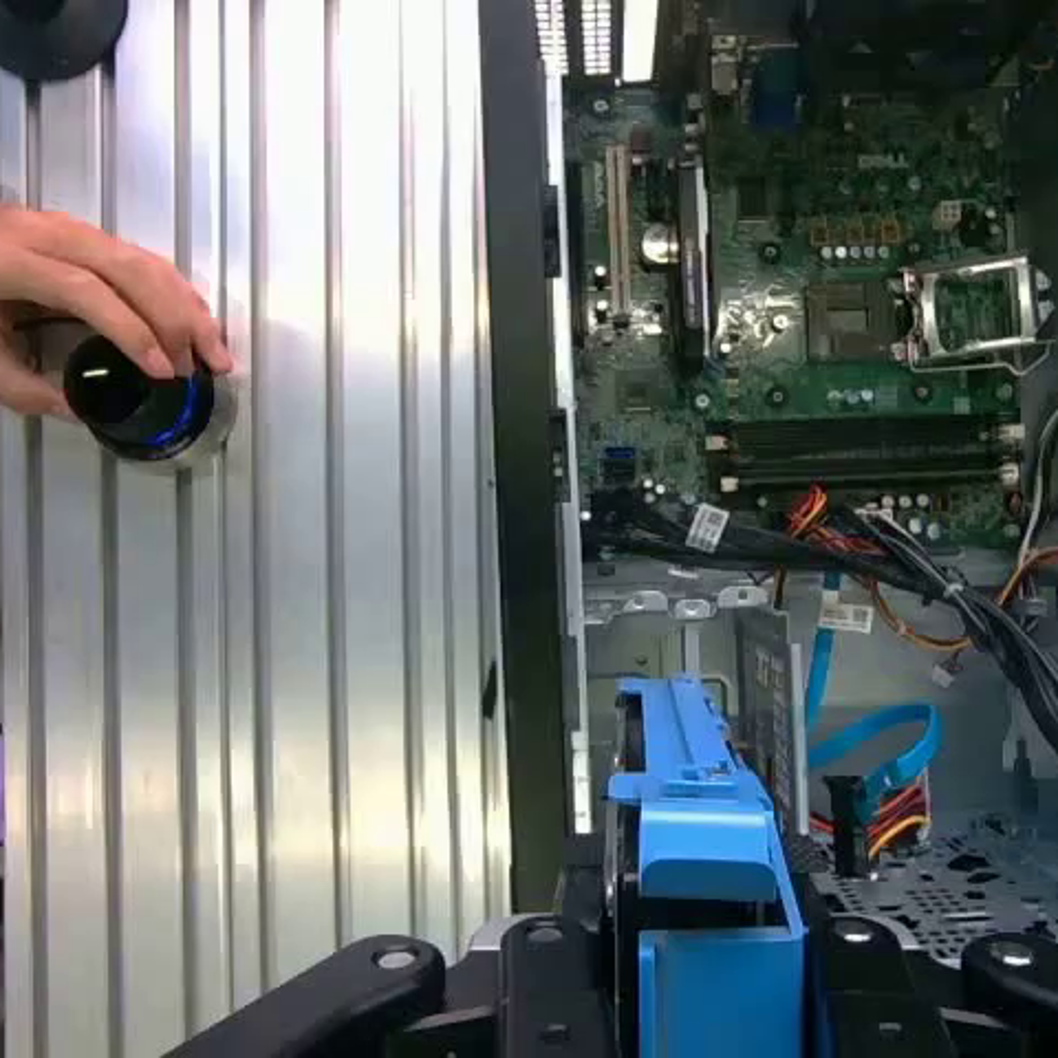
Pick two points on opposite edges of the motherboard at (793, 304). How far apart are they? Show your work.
Actual size ≈ 21.0 cm
Edge pixels: (782, 46), (802, 487)
Size in pixels = √((802 − 782)² + (487 − 46)²) = 441 px
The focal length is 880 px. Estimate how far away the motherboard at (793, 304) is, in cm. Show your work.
Distance from the camera = focal length × actual size ÷ size in pixels = 880 × 21.0 ÷ 441 = 41.9 cm
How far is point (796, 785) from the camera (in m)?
0.31
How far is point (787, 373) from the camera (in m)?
0.45
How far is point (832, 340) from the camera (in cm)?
44.7
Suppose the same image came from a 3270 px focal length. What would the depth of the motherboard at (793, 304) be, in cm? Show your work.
Distance from the camera = focal length × actual size ÷ size in pixels = 3270 × 21.0 ÷ 441 = 155.7 cm
